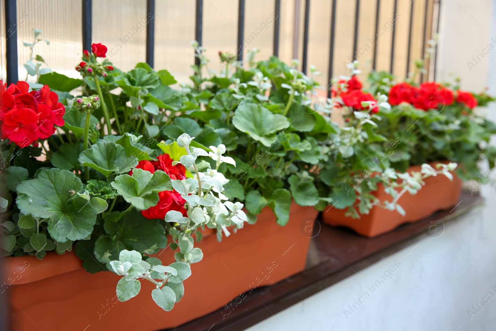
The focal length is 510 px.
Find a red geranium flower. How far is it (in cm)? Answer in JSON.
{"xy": [166, 195], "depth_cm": 57.5}
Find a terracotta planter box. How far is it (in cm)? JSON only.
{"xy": [409, 202], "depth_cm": 122.6}
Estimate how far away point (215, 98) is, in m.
0.812
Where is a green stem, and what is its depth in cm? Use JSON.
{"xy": [86, 143], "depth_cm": 62.3}
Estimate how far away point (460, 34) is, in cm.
175.6
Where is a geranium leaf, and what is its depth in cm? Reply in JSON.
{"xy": [57, 204], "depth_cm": 57.0}
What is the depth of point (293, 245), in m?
0.874
